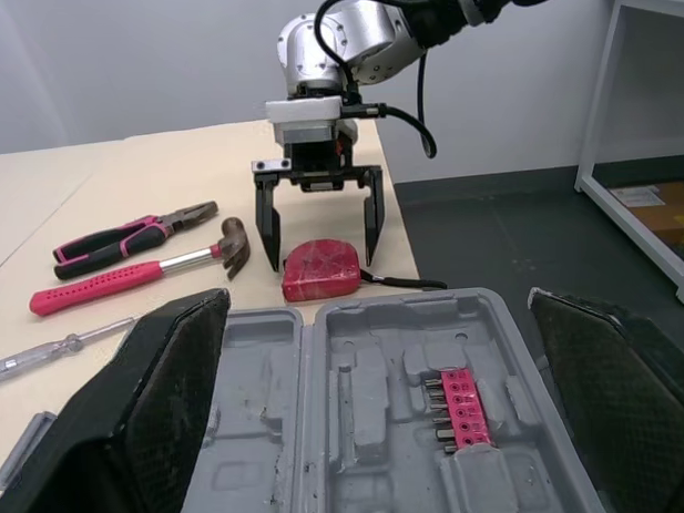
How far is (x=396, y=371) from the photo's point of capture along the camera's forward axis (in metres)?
0.251

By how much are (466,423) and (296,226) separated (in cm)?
25.6

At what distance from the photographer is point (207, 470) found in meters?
0.218

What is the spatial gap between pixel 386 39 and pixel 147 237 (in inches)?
10.67

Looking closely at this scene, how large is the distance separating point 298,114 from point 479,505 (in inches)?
9.08

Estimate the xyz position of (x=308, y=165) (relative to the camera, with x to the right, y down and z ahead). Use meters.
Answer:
(-0.025, -0.069, 0.327)

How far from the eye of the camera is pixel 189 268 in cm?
38.0

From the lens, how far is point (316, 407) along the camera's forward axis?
0.222 metres

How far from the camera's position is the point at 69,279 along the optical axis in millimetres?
385

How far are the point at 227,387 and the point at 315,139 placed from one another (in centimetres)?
16.3

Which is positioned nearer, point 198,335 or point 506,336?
point 198,335

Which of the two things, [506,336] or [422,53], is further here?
[422,53]

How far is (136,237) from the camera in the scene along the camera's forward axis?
0.401 m

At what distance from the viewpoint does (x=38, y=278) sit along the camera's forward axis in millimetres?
390

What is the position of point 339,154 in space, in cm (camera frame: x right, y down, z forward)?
(-0.1, -7.8, 33.1)

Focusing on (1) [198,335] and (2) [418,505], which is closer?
(1) [198,335]

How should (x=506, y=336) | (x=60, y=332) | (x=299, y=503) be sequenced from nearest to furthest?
(x=299, y=503) < (x=506, y=336) < (x=60, y=332)

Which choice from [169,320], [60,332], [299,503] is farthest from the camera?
[60,332]

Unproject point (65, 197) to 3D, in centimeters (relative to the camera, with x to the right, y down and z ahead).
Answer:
(-33.8, -7.2, 52.7)

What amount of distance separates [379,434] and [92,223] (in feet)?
1.319

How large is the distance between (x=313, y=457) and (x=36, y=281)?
33.0 centimetres

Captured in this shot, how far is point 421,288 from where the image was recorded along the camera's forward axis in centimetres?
32.9

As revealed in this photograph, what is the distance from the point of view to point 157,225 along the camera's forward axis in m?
0.415
